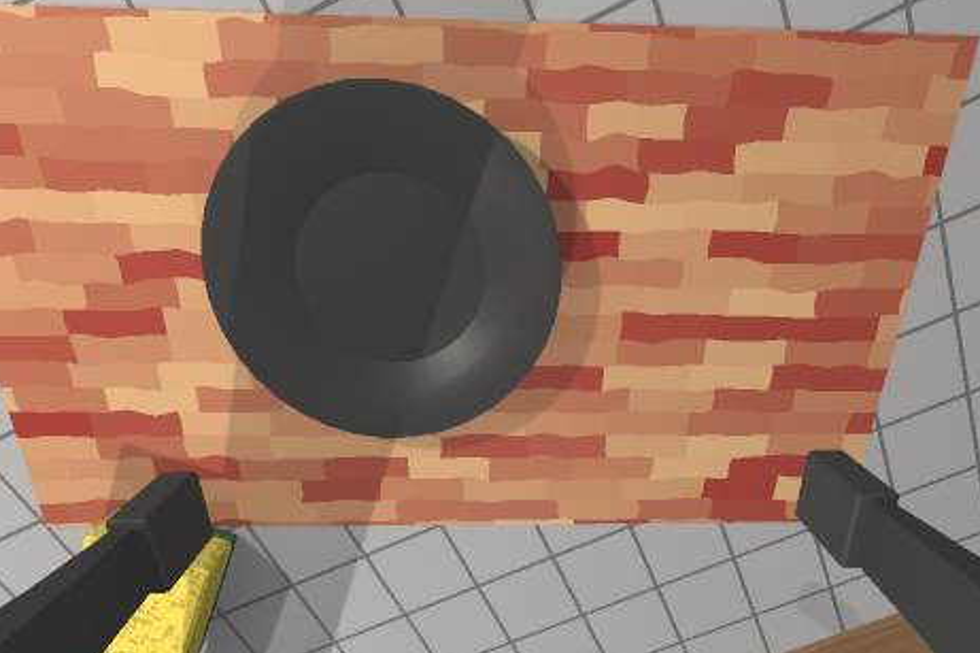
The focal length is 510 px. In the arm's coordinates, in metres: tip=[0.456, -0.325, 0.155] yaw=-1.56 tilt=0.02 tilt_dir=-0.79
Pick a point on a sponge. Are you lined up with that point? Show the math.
Sponge: pixel (166, 624)
Where the gripper would land: (494, 300)
Offset right in the picture ≈ -0.186 m
Offset up in the picture ≈ -0.168 m
Picture right, in the arm's axes = (cos(yaw), sin(yaw)) = (cos(-1.56), sin(-1.56)) = (0.011, -1.000)
Picture up, in the arm's axes = (-sin(yaw), cos(yaw)) = (1.000, 0.011)
Move = offset right · picture right + offset up · picture up = -0.186 · (0.011, -1.000) + (-0.168) · (1.000, 0.011) = (-0.170, 0.184) m
Target = tip + move = (0.456, -0.325) + (-0.170, 0.184) = (0.286, -0.141) m
Distance to move = √((-0.170)² + 0.184²) = 0.251 m
Lined up (within 0.02 m)? 0.251 ≥ 0.02, so no
